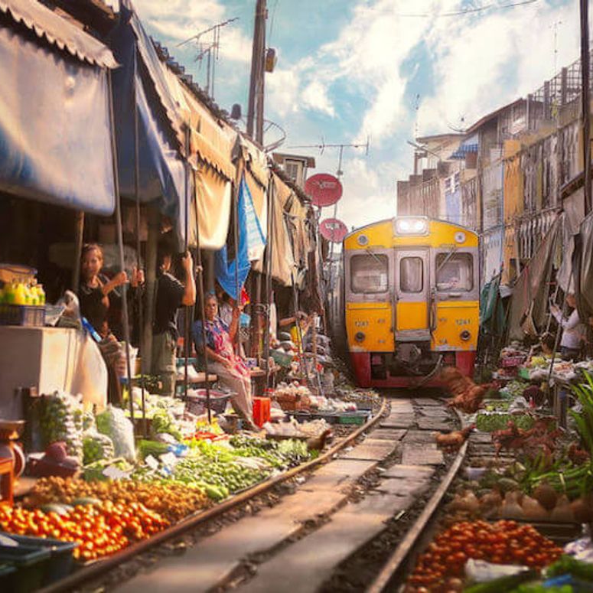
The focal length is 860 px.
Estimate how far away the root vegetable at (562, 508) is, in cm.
598.0
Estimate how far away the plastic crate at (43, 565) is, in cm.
419.1
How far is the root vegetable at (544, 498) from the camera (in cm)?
613.5
